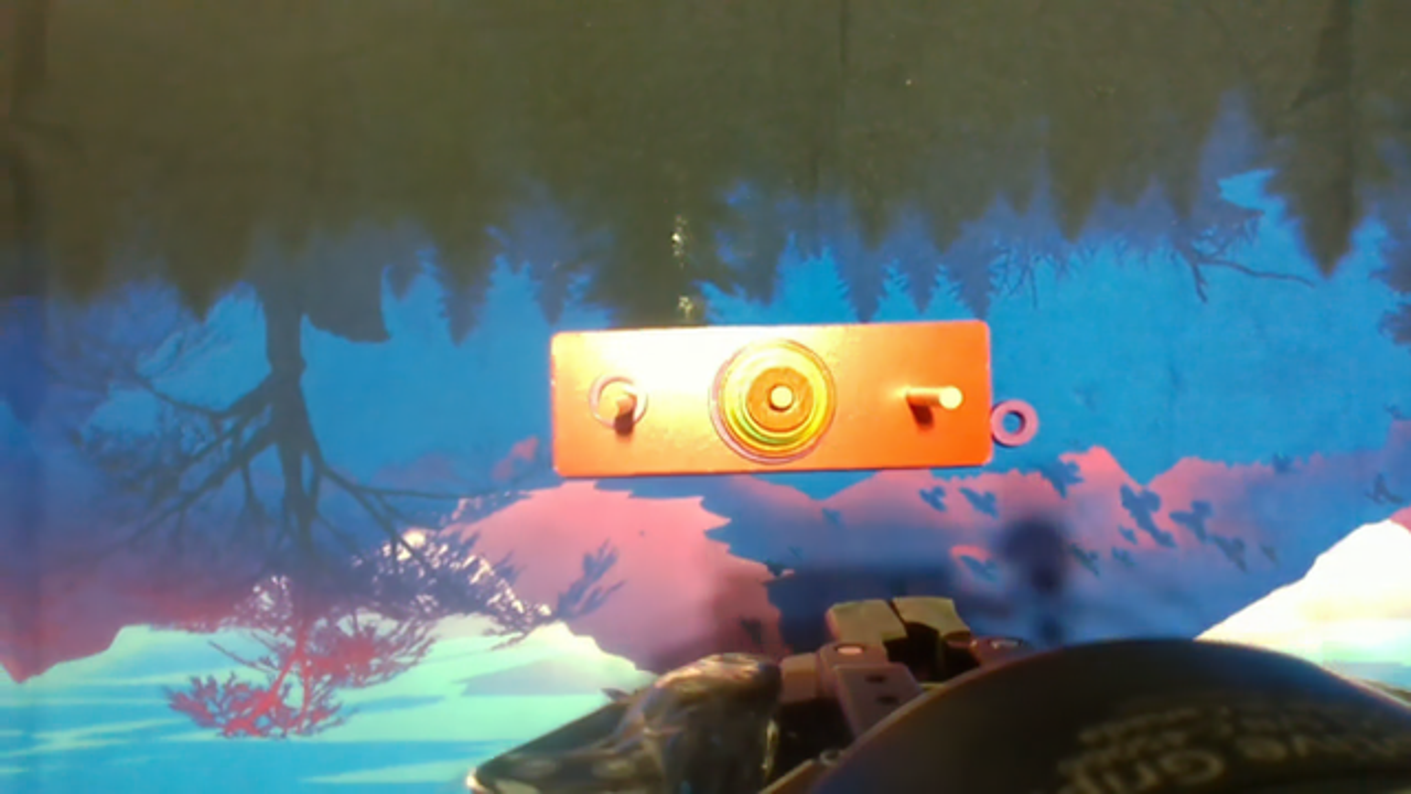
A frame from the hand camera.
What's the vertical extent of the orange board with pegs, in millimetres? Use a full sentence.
As it sits, the orange board with pegs is 63 mm tall.
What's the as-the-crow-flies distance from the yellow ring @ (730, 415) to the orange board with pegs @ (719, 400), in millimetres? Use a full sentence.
From the yellow ring @ (730, 415) to the orange board with pegs @ (719, 400) it is 17 mm.
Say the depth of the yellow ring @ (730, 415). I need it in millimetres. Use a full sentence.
The distance from the camera to the yellow ring @ (730, 415) is 380 mm.
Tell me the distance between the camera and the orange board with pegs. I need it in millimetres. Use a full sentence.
The camera is separated from the orange board with pegs by 396 mm.
